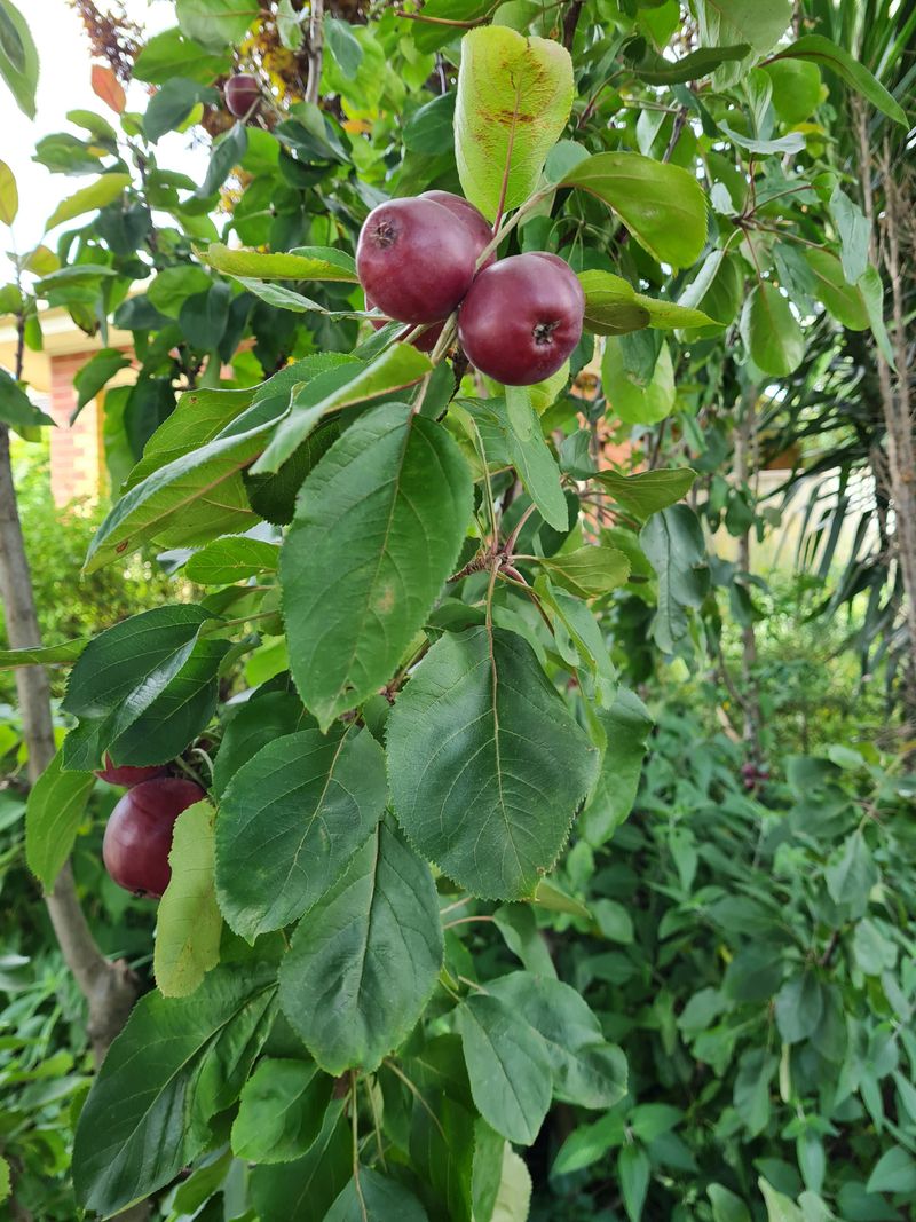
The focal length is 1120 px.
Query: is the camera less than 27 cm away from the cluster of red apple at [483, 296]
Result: nope
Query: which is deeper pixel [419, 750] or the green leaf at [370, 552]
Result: pixel [419, 750]
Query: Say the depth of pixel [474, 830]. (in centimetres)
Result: 37.8 cm
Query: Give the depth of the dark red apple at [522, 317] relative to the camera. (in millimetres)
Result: 352 mm
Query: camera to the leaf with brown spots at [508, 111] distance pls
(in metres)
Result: 0.365 m
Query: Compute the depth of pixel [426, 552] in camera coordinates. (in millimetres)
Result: 329 mm
